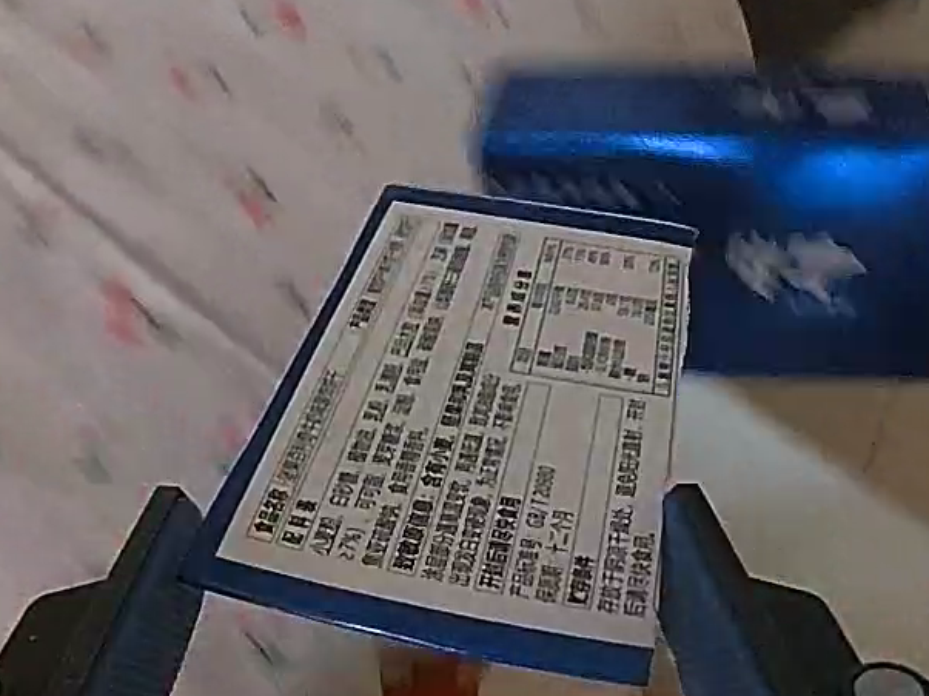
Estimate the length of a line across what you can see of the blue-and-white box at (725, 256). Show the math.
Actual size ≈ 6.6 cm
Opposite edges: (722, 372), (730, 69)
Size in the image = √((730 - 722)² + (372 - 69)²) = 303 px
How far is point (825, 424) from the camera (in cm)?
66.1
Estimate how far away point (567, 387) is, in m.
0.13
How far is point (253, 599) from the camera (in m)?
0.10
